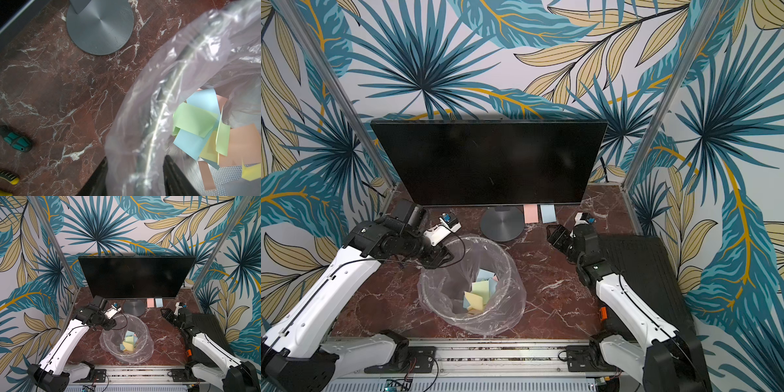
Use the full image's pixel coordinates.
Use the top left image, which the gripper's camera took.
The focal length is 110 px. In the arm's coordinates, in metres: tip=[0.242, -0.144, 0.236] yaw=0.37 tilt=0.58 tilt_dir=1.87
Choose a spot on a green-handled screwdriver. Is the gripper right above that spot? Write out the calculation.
Green-handled screwdriver: pixel (13, 141)
Going straight down, the gripper lands at: (133, 124)
Error right in the picture ≈ -0.307 m
Error up in the picture ≈ -0.034 m
Picture right, in the arm's axes = (cos(yaw), sin(yaw)) = (cos(0.37), sin(0.37)) = (0.932, 0.362)
Picture up, in the arm's axes = (-sin(yaw), cos(yaw)) = (-0.362, 0.932)
Move = error right · picture right + error up · picture up = -0.307 · (0.932, 0.362) + (-0.034) · (-0.362, 0.932) = (-0.274, -0.143) m
Goal = tip + move = (0.242, -0.144) + (-0.274, -0.143) = (-0.032, -0.287) m
Distance to move = √((-0.274)² + (-0.143)²) = 0.309 m
Lined up (within 0.02 m)? 0.309 ≥ 0.02, so no
